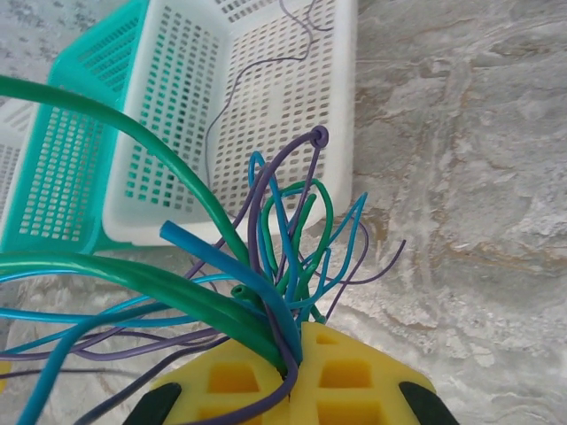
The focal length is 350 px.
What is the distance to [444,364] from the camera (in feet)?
0.796

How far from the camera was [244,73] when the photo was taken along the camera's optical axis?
43.6 centimetres

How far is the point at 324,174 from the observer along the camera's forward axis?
21.3 centimetres

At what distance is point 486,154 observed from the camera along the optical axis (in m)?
0.262

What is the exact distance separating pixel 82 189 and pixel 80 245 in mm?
94

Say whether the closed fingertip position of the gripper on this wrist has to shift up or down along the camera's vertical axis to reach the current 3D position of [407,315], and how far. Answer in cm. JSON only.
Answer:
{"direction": "down", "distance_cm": 4.4}

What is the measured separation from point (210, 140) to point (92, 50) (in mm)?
282

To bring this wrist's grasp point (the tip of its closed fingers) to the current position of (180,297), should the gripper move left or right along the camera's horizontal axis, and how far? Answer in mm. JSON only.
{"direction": "left", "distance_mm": 21}

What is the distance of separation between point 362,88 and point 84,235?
18.99 inches

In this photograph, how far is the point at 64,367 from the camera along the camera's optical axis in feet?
1.658

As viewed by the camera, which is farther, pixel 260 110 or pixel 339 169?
pixel 260 110

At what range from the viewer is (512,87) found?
0.264m

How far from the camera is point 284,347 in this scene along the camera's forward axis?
0.074 meters

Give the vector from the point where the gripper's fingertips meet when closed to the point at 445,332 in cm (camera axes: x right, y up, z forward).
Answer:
(11.4, -5.1, 15.4)

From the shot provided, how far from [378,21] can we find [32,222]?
0.540 metres

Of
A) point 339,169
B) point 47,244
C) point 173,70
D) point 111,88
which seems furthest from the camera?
point 111,88

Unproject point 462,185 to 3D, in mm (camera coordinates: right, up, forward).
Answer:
(137, 21, 267)

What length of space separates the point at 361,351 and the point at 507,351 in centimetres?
20.8

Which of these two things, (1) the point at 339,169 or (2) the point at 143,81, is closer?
(1) the point at 339,169

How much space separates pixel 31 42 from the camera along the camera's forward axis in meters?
0.569

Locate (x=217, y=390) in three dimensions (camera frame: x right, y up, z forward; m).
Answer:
(-0.014, -0.036, 0.070)

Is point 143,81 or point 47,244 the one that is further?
point 47,244

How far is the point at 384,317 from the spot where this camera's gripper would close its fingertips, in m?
0.202

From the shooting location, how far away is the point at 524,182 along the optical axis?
9.60 inches

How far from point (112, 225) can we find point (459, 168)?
0.317 m

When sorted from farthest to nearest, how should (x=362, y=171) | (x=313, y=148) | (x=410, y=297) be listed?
(x=313, y=148) > (x=362, y=171) > (x=410, y=297)

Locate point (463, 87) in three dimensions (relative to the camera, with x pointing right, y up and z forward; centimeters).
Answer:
(14.9, 10.5, 28.5)
